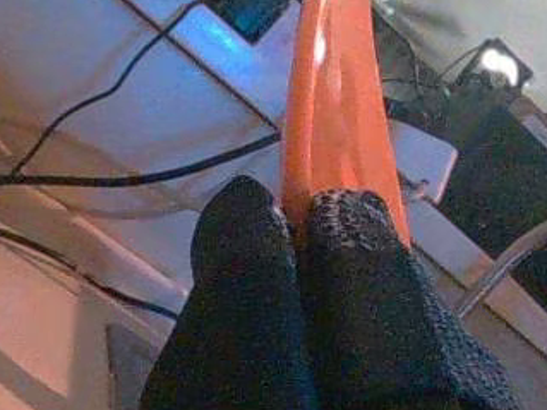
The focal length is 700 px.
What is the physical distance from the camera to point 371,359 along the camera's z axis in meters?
0.064

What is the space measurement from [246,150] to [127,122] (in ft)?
0.376

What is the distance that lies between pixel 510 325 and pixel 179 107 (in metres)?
0.389

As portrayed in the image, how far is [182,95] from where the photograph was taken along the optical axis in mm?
557

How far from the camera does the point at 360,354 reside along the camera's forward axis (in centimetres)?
6.5

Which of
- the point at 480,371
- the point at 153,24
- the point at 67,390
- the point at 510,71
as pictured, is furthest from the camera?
the point at 510,71

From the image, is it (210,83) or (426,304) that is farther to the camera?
(210,83)

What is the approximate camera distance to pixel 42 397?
379mm

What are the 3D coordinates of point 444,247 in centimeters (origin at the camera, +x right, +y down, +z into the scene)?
(15.8, 3.9, 64.4)

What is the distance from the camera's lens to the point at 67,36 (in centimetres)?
52.2

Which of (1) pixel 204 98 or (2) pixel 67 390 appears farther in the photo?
(1) pixel 204 98

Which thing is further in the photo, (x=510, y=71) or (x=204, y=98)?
(x=510, y=71)

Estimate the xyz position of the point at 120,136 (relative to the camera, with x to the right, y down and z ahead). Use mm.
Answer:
(-125, -57, 557)

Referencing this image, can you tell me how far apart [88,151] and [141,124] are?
4.9cm

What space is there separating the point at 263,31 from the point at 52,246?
26.2cm

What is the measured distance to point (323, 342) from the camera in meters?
0.069

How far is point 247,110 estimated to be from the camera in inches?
22.54

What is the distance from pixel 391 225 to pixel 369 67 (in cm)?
8.5

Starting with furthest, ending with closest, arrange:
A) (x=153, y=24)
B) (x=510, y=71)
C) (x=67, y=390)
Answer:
(x=510, y=71), (x=153, y=24), (x=67, y=390)

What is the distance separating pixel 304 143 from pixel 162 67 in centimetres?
46.3

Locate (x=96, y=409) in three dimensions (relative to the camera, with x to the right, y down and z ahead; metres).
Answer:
(-0.106, 0.122, 0.413)

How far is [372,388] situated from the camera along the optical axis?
0.062 meters

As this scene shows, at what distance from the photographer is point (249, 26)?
2.001ft
